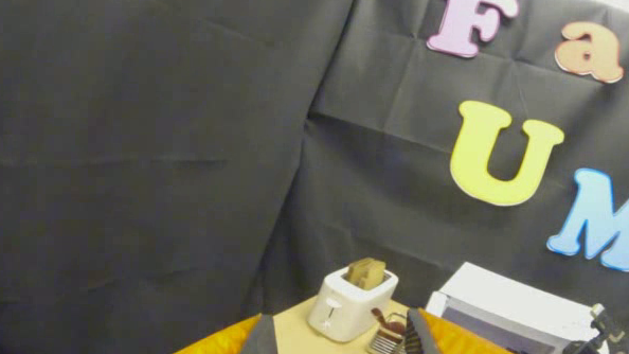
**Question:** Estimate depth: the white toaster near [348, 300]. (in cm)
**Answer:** That's 72 cm.

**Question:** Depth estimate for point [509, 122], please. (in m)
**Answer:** The camera is 0.95 m from point [509, 122].

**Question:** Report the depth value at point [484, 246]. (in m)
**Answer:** 0.96 m or so.

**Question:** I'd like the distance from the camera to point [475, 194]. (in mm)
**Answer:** I'd estimate 978 mm.

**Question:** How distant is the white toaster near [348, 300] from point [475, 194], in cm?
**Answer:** Estimated: 56 cm.

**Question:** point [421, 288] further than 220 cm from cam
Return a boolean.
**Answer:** false

